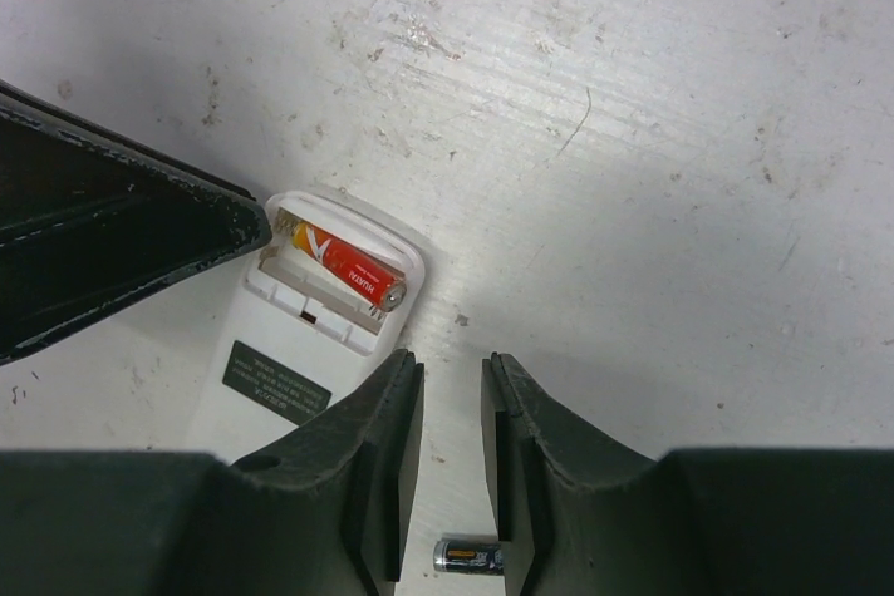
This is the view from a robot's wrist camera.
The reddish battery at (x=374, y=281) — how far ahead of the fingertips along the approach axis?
approximately 0.8 inches
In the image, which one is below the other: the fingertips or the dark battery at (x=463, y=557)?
the dark battery at (x=463, y=557)
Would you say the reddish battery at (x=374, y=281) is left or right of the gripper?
left
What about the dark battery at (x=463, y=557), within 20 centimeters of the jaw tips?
yep
